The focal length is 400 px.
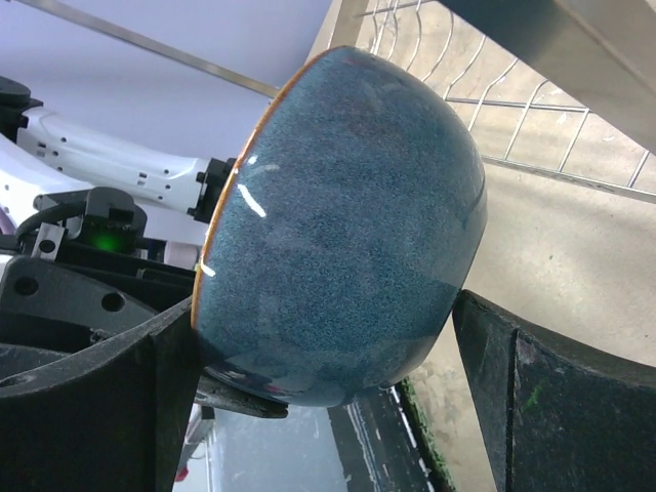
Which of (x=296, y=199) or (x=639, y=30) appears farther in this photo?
(x=296, y=199)

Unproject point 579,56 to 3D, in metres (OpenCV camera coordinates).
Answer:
(0.044, -0.035, 0.071)

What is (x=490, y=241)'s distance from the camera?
12.11 inches

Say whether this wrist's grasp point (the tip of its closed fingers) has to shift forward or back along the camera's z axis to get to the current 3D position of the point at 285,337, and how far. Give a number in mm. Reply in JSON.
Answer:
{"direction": "back", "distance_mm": 42}

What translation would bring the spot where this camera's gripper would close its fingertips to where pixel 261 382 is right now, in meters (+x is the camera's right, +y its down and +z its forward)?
(-0.020, 0.023, -0.032)

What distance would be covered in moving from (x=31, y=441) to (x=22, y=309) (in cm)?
12.5

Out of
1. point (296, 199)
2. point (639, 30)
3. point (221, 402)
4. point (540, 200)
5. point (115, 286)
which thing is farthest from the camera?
point (540, 200)

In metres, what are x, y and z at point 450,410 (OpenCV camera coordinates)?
(0.091, 0.125, 0.316)

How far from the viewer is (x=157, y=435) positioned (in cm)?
10.0

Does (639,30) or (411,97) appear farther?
(411,97)

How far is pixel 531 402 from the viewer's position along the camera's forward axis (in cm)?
9.0

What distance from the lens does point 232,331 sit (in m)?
0.11

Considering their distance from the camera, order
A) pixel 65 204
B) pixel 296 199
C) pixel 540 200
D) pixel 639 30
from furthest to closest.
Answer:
pixel 65 204 > pixel 540 200 > pixel 296 199 > pixel 639 30

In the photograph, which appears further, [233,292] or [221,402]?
[221,402]

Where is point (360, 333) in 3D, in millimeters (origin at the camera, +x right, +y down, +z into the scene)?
(7, 22, 108)

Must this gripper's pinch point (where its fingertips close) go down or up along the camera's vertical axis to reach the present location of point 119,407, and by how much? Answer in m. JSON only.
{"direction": "down", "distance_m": 0.017}

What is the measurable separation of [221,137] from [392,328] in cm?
76.0

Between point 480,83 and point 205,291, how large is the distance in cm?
31.9

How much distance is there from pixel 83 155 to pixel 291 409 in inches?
15.46

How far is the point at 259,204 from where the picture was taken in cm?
10.1

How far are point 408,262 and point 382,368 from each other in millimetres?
33

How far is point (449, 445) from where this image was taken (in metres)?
0.31

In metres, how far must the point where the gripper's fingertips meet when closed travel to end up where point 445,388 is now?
0.22

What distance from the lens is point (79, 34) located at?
603 mm

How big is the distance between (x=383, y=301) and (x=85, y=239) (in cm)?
25.9

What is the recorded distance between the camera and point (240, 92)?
28.88 inches

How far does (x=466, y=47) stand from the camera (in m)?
0.36
